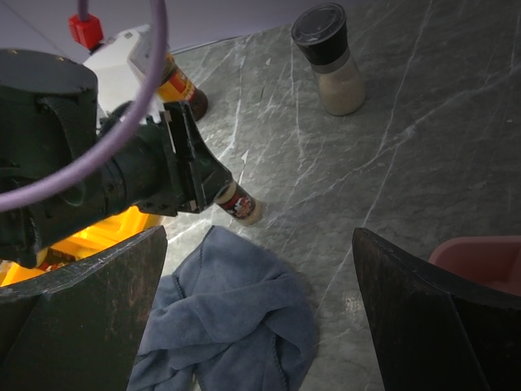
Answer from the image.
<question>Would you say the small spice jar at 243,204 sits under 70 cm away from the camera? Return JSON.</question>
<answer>{"result": true}</answer>
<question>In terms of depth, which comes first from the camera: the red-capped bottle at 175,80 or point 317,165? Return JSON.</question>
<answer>{"result": "point 317,165"}</answer>
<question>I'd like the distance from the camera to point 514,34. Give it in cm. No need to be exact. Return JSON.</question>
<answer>{"result_cm": 39}</answer>
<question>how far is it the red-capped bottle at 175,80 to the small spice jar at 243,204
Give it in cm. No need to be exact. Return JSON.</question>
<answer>{"result_cm": 26}</answer>
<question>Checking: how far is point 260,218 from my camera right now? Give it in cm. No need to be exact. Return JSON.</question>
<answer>{"result_cm": 44}</answer>
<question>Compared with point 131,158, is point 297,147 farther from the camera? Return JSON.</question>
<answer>{"result": true}</answer>
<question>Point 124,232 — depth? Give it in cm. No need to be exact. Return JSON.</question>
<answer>{"result_cm": 49}</answer>
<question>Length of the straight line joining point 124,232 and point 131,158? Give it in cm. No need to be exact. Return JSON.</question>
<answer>{"result_cm": 27}</answer>
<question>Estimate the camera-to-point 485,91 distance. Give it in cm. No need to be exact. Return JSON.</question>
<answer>{"result_cm": 38}</answer>
